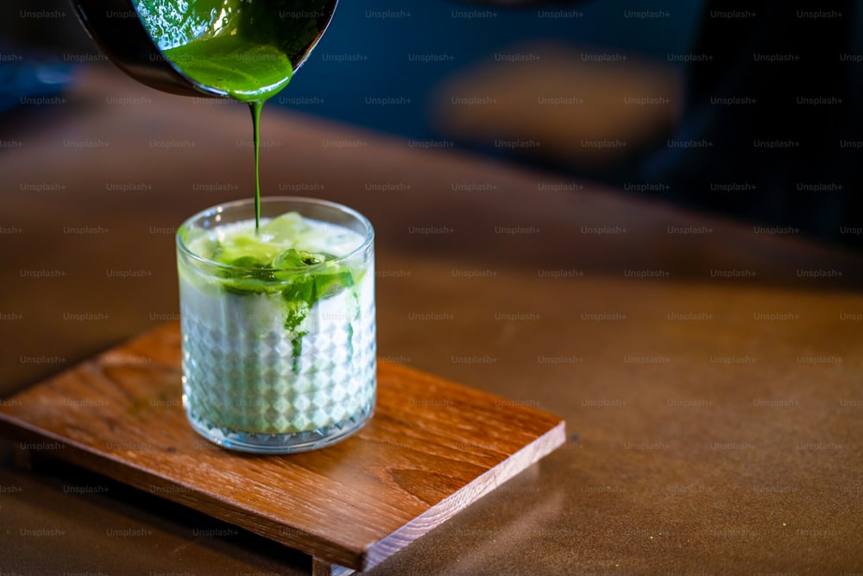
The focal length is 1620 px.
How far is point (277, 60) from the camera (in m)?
0.67
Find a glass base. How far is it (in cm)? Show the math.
Pixel: (283, 439)
Opposite edges: (197, 432), (371, 416)
Apparent size = √((371 − 197)² + (432 − 416)²) = 175 px
True size ≈ 7.2 cm
Depth = focal length × true size / apparent size = 1620 × 7.2 / 175 = 66.7 cm
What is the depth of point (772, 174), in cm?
87.0
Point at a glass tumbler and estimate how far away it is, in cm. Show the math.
Pixel: (277, 323)
Opposite edges: (275, 197), (279, 452)
Apparent size = √((279 − 275)² + (452 − 197)²) = 255 px
True size ≈ 10.4 cm
Depth = focal length × true size / apparent size = 1620 × 10.4 / 255 = 66.1 cm
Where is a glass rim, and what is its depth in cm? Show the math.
Pixel: (271, 199)
Opposite edges: (176, 234), (373, 229)
Apparent size = √((373 − 176)² + (234 − 229)²) = 197 px
True size ≈ 8.3 cm
Depth = focal length × true size / apparent size = 1620 × 8.3 / 197 = 68.3 cm
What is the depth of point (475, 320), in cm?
79.8
